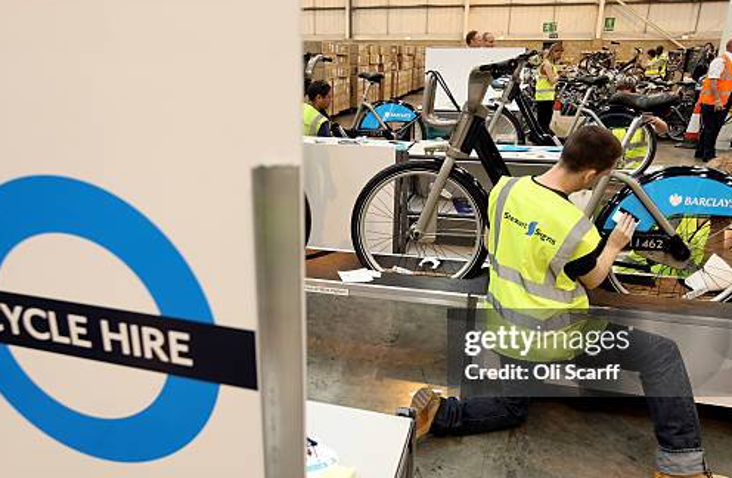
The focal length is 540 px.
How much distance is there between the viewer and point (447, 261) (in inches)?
125

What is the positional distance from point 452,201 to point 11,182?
142 inches

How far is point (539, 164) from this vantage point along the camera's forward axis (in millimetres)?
3301

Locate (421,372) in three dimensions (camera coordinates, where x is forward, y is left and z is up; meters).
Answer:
(2.78, -0.29, -0.69)

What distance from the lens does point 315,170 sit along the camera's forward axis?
331cm

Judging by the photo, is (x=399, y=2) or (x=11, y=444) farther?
(x=399, y=2)

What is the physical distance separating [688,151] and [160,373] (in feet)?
29.9

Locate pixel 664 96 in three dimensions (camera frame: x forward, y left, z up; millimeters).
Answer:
(2942, -1612, 766)

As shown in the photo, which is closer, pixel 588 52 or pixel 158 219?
pixel 158 219

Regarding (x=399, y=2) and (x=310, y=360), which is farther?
(x=399, y=2)

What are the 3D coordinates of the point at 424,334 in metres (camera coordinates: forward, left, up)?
(3.17, -0.34, -0.56)

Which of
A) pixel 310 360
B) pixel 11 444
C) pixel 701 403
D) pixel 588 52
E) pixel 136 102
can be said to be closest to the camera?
pixel 136 102

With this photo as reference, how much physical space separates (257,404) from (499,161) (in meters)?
2.64

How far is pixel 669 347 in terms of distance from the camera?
2.00 m

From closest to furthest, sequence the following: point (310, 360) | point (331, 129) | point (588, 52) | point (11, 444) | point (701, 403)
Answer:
point (11, 444) < point (701, 403) < point (310, 360) < point (331, 129) < point (588, 52)

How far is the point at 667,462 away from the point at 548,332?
61 centimetres

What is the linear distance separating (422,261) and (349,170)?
2.33 feet

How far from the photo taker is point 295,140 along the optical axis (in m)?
0.41

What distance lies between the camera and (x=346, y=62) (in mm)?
10812

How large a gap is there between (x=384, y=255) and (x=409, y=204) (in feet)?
1.84

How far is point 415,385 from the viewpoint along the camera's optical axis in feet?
8.74

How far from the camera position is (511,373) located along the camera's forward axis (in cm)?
231

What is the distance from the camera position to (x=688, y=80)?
857 cm
